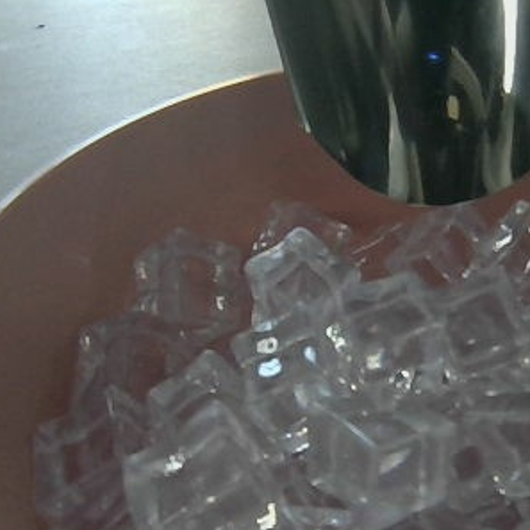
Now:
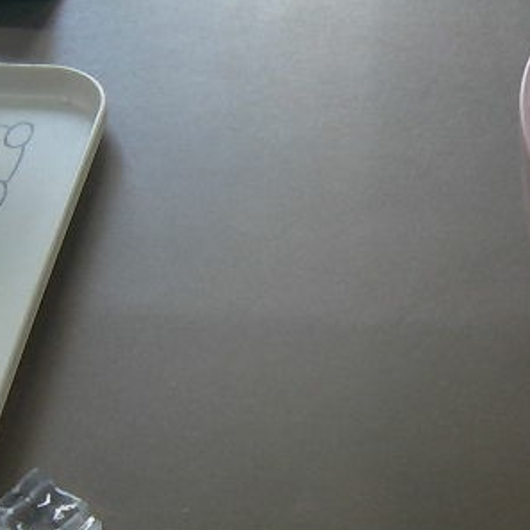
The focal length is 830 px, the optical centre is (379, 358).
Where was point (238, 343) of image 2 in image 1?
out of view
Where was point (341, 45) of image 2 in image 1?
out of view
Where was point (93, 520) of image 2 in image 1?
out of view
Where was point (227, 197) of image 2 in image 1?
out of view
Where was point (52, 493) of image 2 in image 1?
out of view
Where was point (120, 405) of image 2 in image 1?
out of view
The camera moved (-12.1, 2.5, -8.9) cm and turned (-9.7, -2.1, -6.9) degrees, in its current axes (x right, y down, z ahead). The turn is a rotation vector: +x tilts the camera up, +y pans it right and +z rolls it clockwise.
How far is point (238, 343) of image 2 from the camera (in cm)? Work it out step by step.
Same point in image 1: out of view, so can't triangulate
Estimated depth ≈ 31.3 cm
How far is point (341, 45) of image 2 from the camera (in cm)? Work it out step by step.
Same point in image 1: out of view, so can't triangulate
Estimated depth ≈ 43.3 cm
